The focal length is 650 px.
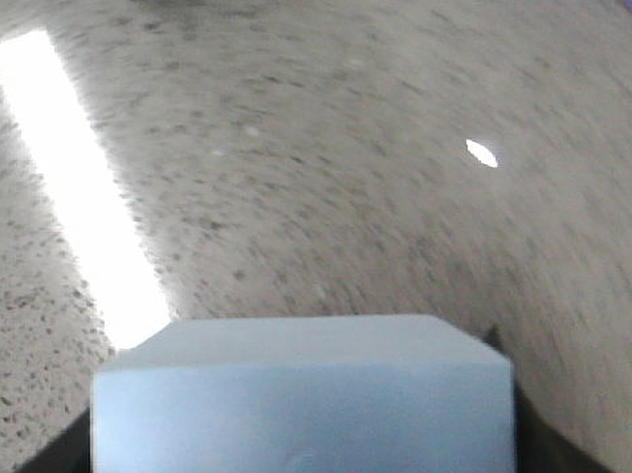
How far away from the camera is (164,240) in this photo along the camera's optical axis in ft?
0.700

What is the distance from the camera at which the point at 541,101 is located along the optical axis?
231 millimetres

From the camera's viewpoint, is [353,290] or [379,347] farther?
[353,290]

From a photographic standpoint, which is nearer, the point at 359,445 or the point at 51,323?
the point at 359,445

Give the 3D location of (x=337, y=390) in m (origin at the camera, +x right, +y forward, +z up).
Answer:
(0.003, 0.085, -0.020)

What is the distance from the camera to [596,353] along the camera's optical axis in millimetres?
230

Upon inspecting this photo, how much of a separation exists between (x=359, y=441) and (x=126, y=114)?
0.161 meters

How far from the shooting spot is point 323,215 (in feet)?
0.721

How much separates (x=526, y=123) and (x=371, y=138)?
0.054 meters

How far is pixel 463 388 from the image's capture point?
0.088 m

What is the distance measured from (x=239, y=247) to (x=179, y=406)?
0.133 metres

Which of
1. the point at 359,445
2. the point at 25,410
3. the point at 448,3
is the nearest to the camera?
the point at 359,445

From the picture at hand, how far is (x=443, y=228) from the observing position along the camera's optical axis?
22.5 cm

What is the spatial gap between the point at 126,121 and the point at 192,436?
0.152 metres

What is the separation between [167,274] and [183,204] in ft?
0.078

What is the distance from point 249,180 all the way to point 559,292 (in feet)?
0.371

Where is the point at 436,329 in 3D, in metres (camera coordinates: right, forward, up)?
(0.022, 0.121, -0.017)

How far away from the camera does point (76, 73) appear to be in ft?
0.699

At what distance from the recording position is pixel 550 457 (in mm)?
84

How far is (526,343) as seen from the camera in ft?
0.745

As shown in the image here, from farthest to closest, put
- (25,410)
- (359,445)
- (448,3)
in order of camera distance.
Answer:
(448,3)
(25,410)
(359,445)

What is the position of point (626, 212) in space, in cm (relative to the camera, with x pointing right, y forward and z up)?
(10.7, 23.3, 0.8)
